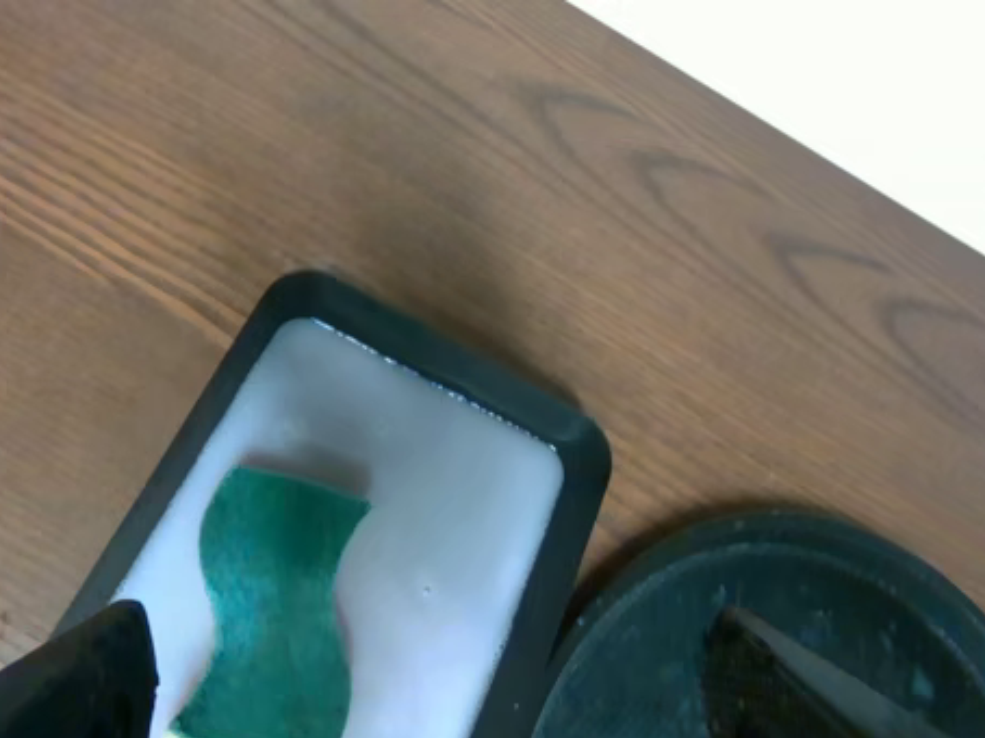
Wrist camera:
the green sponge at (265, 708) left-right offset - left 6.4 centimetres
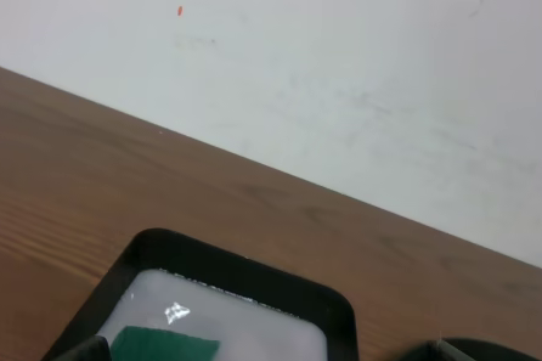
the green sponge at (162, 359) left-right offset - left 6.3 centimetres
